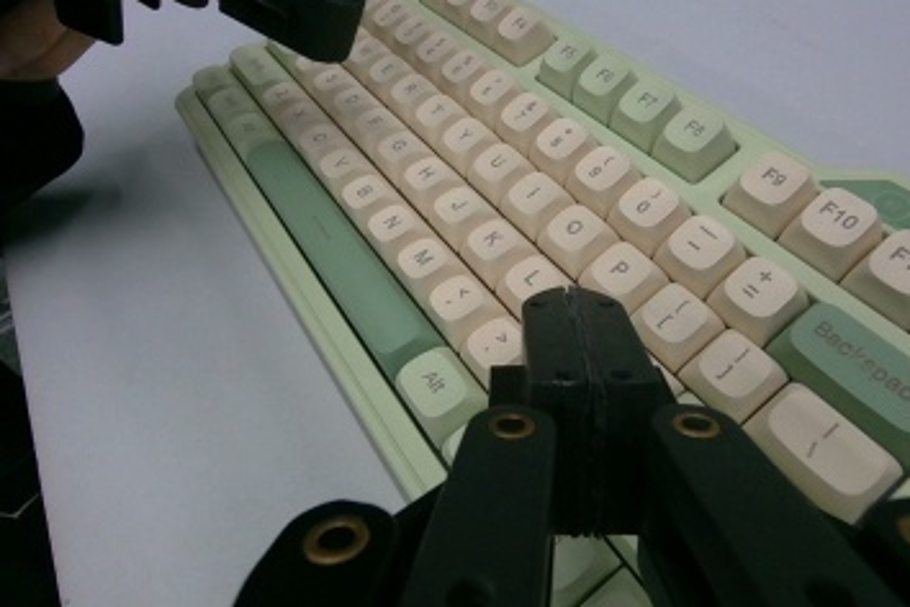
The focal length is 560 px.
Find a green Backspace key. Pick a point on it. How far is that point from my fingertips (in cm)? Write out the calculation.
Where the fingertips would meet: pixel (562, 330), depth: about 11.2 cm
Green Backspace key: pixel (867, 363), depth: about 11.8 cm
Forward = object depth - fingertip depth = 11.8 - 11.2 = 0.6 cm
Right of the fingertips: about 6.6 cm
Down from the fingertips: about 0.8 cm
Total distance = sqrt(forward^2 + right^2 + down^2) = sqrt(0.6^2 + 6.6^2 + 0.8^2) = 6.7 cm
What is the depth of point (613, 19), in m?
0.264
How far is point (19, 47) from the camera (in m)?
0.185
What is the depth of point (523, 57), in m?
0.207
